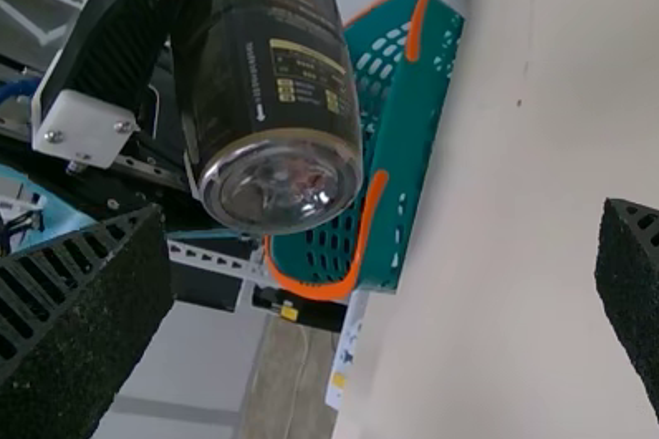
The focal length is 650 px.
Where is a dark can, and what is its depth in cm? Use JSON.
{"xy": [267, 98], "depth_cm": 23.4}
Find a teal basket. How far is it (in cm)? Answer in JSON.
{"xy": [411, 38], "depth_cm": 69.1}
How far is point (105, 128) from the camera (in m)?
0.30
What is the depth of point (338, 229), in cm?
89.3
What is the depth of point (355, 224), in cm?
89.4
